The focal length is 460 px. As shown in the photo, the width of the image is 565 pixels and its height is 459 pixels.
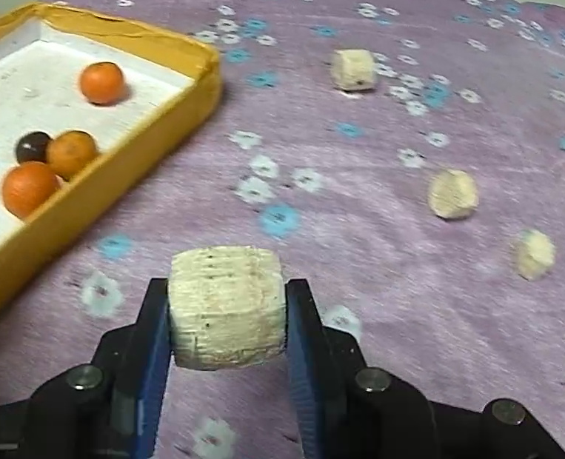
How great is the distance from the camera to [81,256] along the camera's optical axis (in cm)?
21.8

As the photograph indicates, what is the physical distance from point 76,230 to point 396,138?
0.221 metres

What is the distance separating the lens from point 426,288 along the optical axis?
229 millimetres

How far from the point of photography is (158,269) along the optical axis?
0.222m

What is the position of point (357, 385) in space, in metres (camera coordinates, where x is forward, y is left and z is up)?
(0.079, -0.014, -0.028)

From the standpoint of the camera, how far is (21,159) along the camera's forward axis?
0.811 feet

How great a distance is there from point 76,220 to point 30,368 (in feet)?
0.262

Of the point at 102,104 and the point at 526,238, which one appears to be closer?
the point at 526,238

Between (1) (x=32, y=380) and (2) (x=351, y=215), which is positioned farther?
(2) (x=351, y=215)

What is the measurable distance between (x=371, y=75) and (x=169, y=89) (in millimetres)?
157

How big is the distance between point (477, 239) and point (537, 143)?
0.138 metres

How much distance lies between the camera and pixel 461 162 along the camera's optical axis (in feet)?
0.988

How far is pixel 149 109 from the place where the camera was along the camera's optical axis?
12.19 inches

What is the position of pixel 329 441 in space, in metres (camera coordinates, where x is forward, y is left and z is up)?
(0.070, -0.009, -0.035)

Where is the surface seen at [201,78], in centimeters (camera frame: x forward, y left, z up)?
(28.0, 5.1, 9.7)

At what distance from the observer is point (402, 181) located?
282 mm

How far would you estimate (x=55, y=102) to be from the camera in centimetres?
30.4

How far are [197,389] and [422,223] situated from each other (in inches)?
6.13

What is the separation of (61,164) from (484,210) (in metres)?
0.260

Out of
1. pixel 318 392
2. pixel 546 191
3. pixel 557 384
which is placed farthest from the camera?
pixel 546 191

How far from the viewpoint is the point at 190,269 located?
0.111m

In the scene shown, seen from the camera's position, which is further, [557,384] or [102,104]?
[102,104]

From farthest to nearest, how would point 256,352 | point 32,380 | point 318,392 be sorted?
point 32,380
point 256,352
point 318,392
